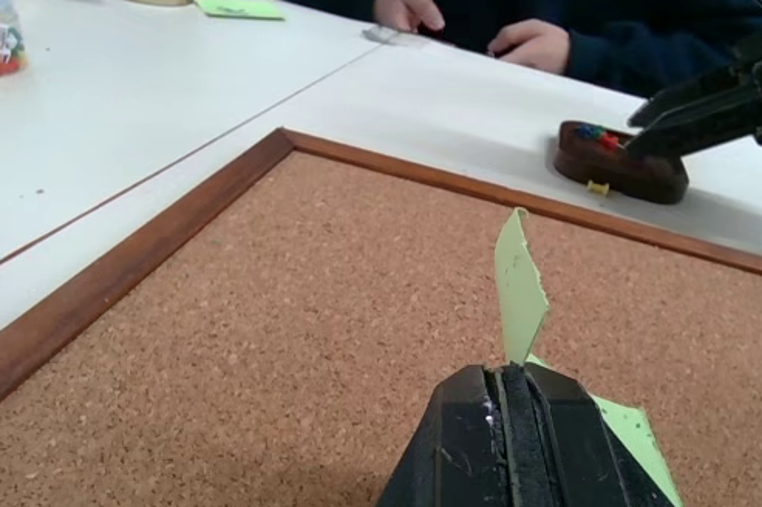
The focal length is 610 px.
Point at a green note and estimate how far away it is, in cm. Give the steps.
Location: (214, 3)
Opposite edges: (198, 5), (279, 10)
Apparent size = sqrt((279 - 198)^2 + (10 - 5)^2) = 81 px
Real size ≈ 7.8 cm
Depth = focal length * real size / apparent size = 610 * 7.8 / 81 = 58.7 cm
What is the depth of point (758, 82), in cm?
32.7
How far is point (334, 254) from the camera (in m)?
0.245
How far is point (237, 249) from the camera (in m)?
0.234
